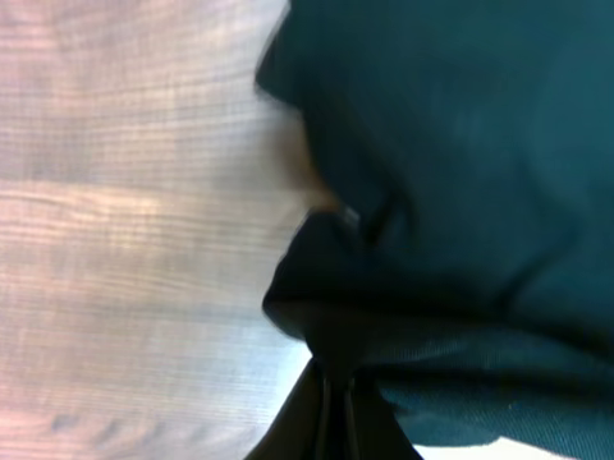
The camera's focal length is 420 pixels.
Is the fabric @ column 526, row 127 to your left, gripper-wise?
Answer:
nope
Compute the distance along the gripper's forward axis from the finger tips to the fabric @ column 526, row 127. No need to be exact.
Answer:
0.14 metres
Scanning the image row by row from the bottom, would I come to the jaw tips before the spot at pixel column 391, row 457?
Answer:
nope
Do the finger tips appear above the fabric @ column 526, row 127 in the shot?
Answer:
nope
